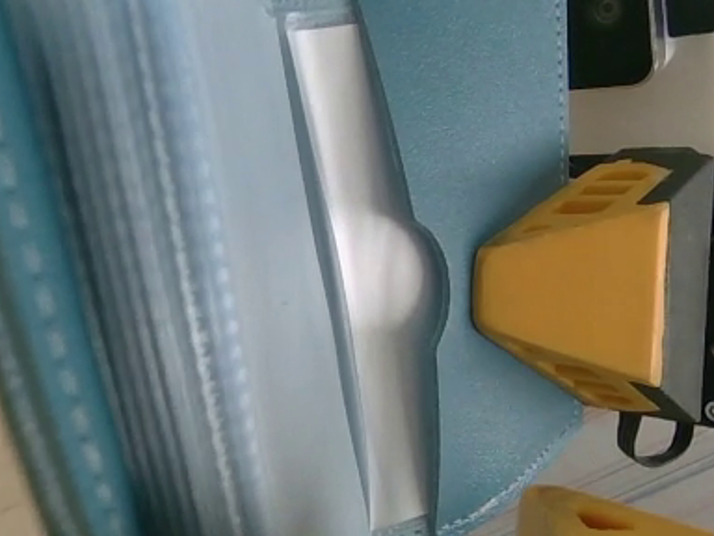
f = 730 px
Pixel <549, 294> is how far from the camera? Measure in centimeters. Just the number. 13
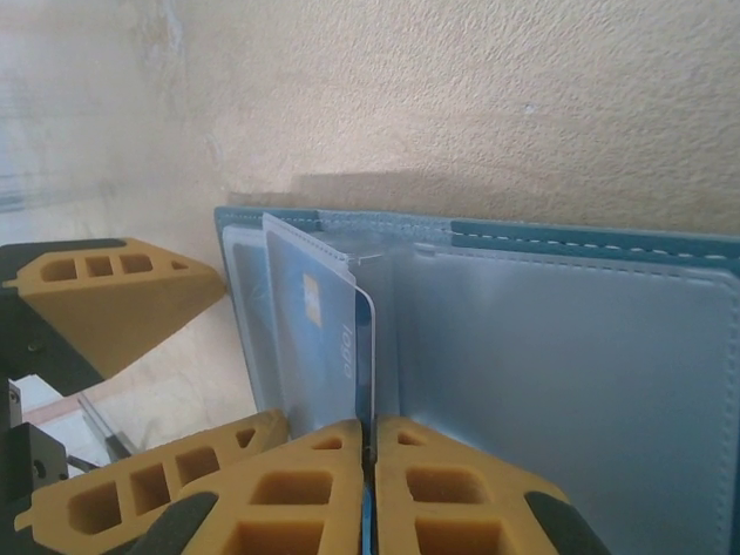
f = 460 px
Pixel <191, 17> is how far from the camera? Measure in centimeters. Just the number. 15
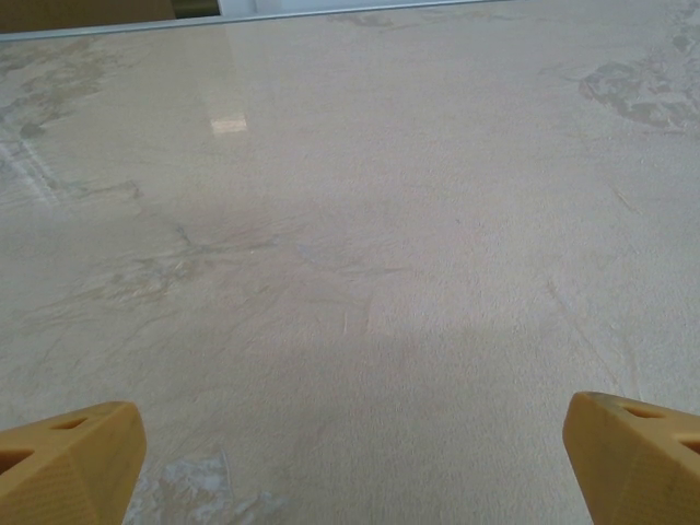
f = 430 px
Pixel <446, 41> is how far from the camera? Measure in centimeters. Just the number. 33
